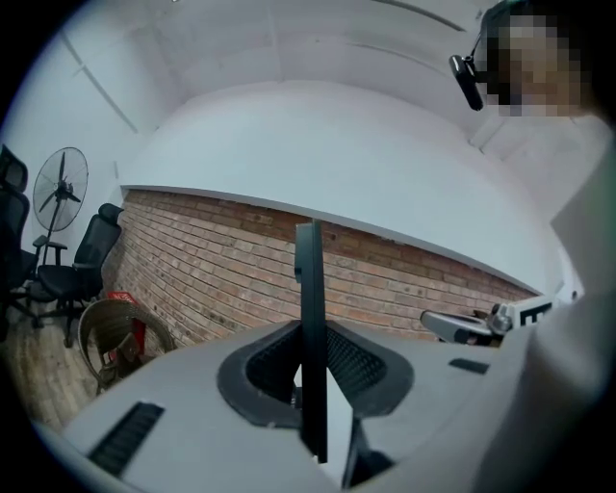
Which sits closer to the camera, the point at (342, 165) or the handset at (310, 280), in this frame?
The handset at (310, 280).
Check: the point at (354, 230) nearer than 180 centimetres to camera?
Yes.
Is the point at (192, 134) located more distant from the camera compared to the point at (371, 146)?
Yes.
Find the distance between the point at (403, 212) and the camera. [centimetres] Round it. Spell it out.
Sixty-two centimetres.
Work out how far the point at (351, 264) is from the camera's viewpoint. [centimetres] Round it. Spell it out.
Seventy centimetres.
